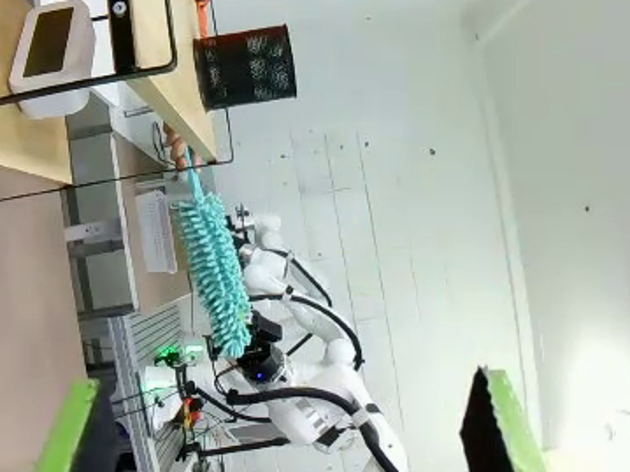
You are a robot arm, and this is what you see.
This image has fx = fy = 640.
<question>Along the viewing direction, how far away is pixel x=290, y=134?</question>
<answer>3948 mm</answer>
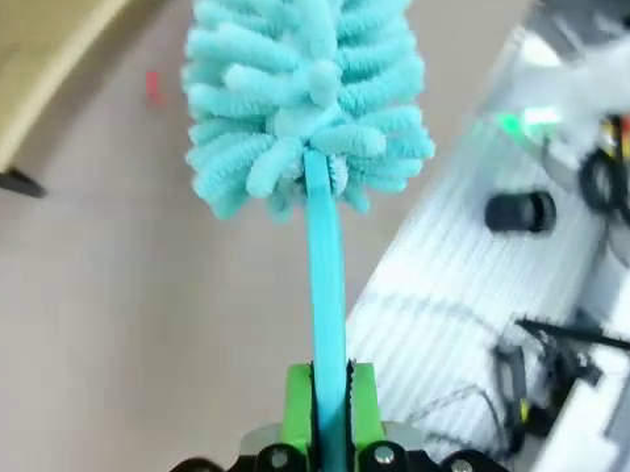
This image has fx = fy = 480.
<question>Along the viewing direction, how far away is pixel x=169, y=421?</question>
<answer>498 mm</answer>
